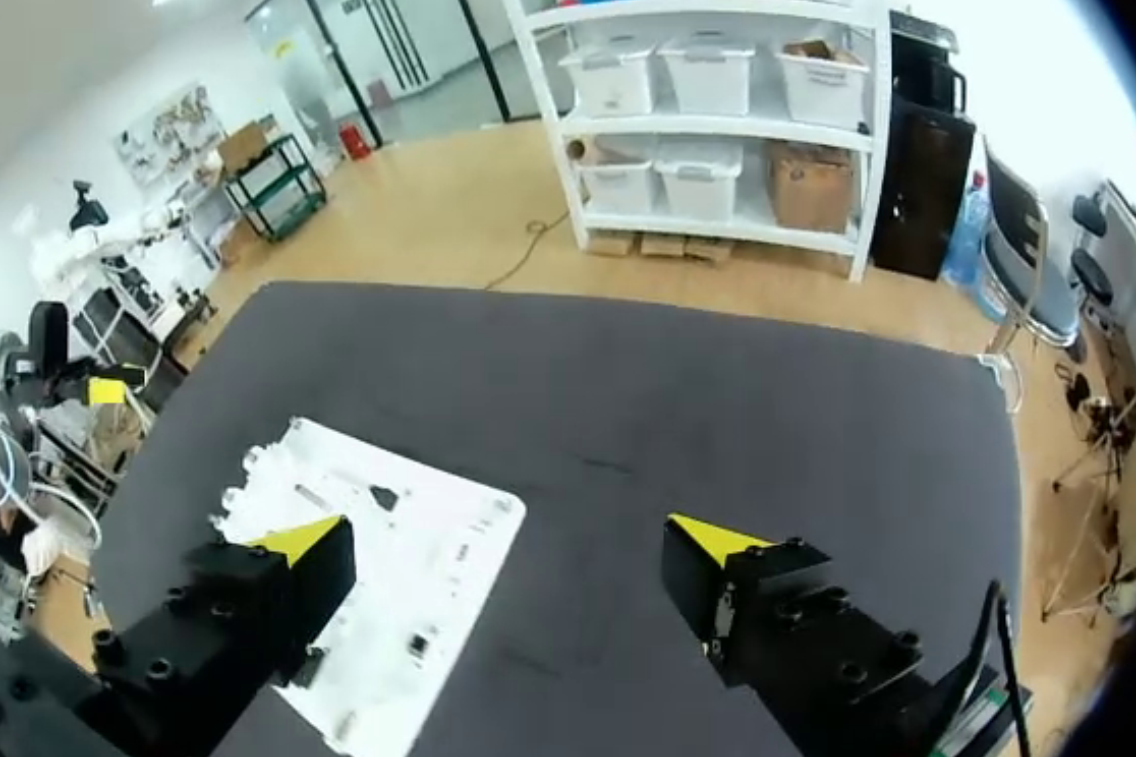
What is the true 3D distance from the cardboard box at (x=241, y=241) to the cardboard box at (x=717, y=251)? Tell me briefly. Roughly 336.5 cm in a straight line.
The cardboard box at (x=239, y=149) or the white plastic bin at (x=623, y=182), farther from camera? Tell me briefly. It's the cardboard box.
